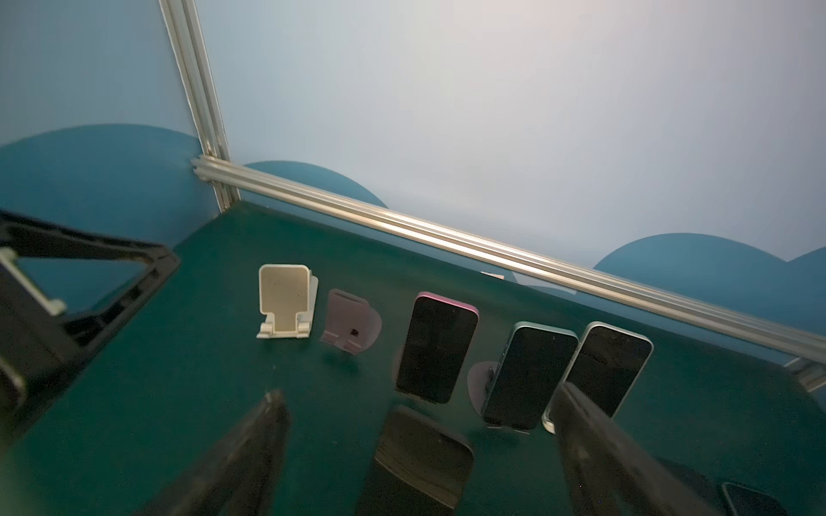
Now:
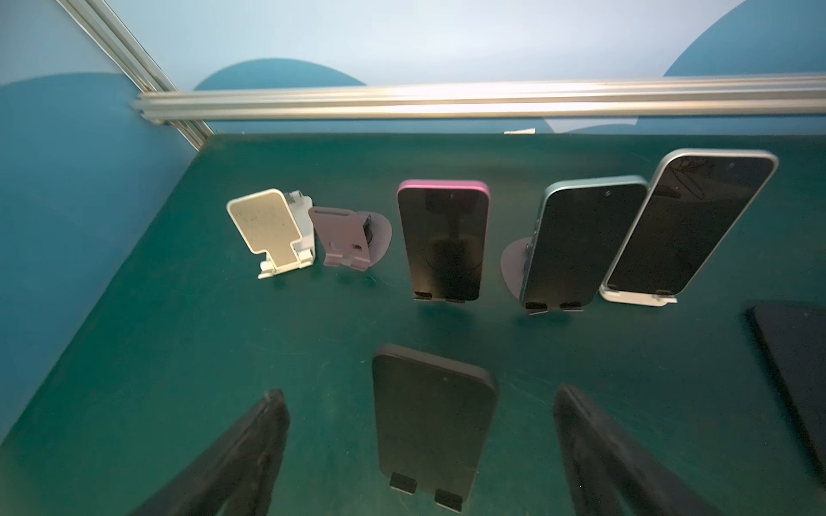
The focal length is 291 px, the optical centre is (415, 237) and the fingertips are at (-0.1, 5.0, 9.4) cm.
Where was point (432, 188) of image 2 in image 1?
[442, 301]
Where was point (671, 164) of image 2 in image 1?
[593, 329]
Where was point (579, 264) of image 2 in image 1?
[529, 392]
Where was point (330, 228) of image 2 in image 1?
[340, 310]
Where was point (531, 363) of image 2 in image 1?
[484, 475]
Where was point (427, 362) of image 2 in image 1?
[428, 424]
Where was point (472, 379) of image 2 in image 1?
[461, 445]
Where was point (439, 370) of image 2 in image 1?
[436, 432]
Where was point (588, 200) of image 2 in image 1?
[541, 340]
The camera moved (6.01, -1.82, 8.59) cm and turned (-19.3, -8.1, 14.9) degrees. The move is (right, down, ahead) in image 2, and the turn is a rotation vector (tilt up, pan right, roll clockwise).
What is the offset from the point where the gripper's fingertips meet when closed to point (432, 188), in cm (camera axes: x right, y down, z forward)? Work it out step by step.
Same point in image 1: (442, 301)
Lens distortion: small
Corrected for the turn = (442, 301) rotated by (19.3, 8.1, -14.9) degrees = (487, 188)
Shift in x = 487 - 432 = 55 px
Pixels from centre = 487 - 415 = 72 px
Depth = (focal length * move right - pixels from centre * move ahead) / shift = (291 * 6.01 - 72 * 8.59) / 55 = (1748.91 - 618.48) / 55 = 1130.43 / 55 = 20.6 cm
Right of the camera: about 1.2 cm
Down from the camera: about -3.2 cm
Offset = (right, down, depth) - fingertips = (1.2, -3.2, 20.6) - (-0.1, 5.0, 9.4) = (1.3, -8.2, 11.2) cm
Would closing now pinch that exact spot? no
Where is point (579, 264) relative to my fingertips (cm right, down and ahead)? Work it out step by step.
Same point in image 1: (529, 392)
Lens distortion: small, but non-square pixels can throw off triangulation
Depth: about 25.3 cm
Right of the camera: about 14.2 cm
Down from the camera: about 2.2 cm
Offset = (right, down, depth) - fingertips = (14.2, 2.2, 25.3) - (-0.1, 5.0, 9.4) = (14.3, -2.8, 15.9) cm
Would closing now pinch that exact spot? no
